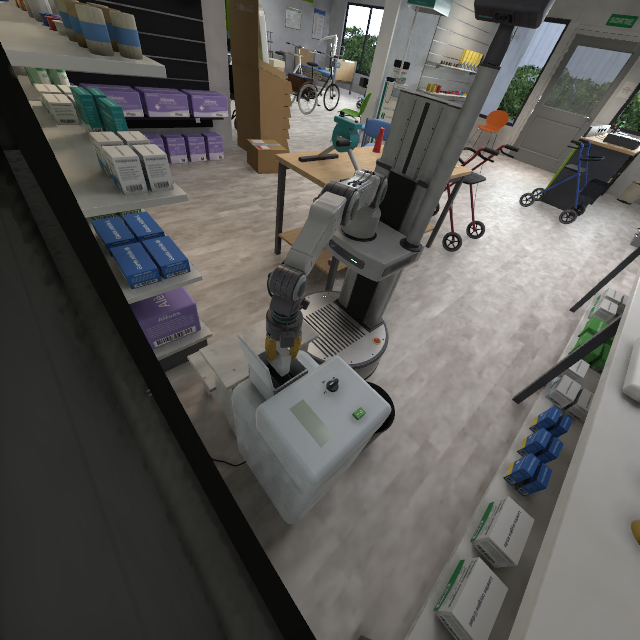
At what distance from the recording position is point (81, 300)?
157.4cm

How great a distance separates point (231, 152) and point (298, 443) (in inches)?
169.34

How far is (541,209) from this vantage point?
168.77 inches

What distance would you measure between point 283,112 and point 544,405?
13.774 ft

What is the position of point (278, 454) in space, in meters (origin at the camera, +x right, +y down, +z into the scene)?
(-0.102, 0.332, 0.686)

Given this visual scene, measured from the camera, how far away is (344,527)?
3.585 ft

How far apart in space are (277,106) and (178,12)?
121.0 cm

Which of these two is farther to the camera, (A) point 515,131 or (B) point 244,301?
(A) point 515,131

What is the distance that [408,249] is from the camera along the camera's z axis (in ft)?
3.407

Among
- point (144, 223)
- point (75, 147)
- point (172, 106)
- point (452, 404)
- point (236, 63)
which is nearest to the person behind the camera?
point (75, 147)

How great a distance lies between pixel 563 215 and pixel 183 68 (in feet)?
17.882

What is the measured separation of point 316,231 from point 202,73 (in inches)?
150.78

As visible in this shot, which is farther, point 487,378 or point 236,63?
point 236,63

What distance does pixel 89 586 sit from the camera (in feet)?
0.891

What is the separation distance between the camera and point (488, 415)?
61.23 inches

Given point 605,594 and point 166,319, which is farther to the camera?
point 166,319

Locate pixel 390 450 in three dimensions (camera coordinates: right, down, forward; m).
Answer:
(0.337, 0.625, 1.332)

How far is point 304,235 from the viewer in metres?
0.596

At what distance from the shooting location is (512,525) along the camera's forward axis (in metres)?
0.893

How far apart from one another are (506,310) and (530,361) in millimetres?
527

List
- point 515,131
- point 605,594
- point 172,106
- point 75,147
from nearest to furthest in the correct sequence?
point 605,594 → point 75,147 → point 172,106 → point 515,131

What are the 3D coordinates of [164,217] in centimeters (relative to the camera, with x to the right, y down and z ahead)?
(-136.2, -89.8, 243.8)

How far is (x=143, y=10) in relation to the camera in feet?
8.381
